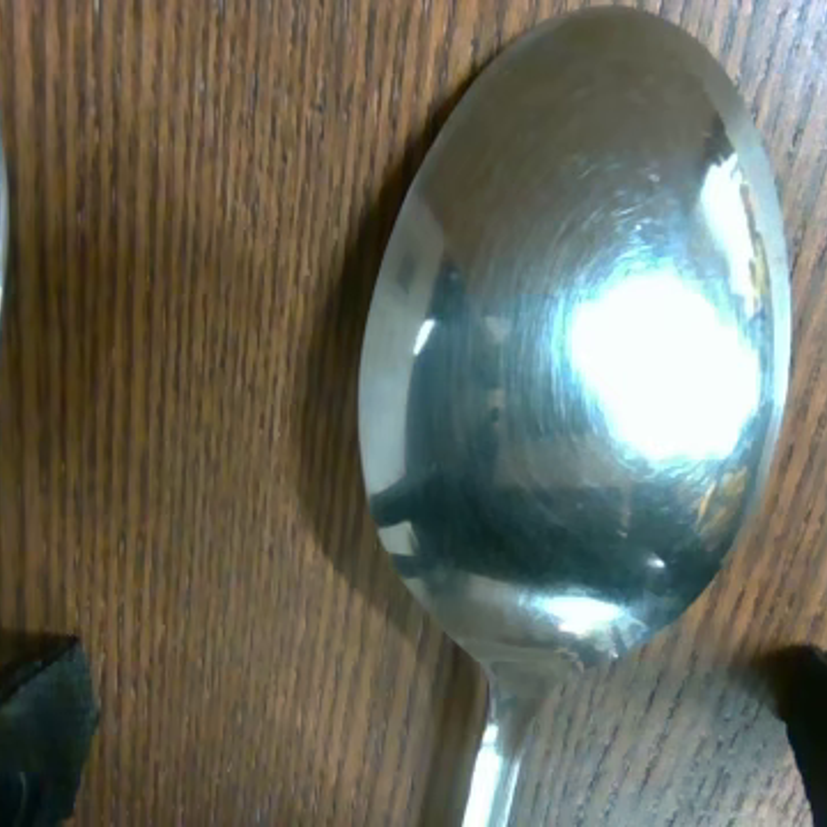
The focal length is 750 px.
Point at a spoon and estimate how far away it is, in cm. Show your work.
Pixel: (577, 345)
Edges: (359, 416), (779, 416)
Span in the image = 779 − 359 = 420 px
Actual span ≈ 4.3 cm
Distance = focal length × actual span / span in the image = 750 × 4.3 / 420 = 7.7 cm
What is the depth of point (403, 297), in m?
0.072
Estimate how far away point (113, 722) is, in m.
0.100
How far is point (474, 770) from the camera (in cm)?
9.9
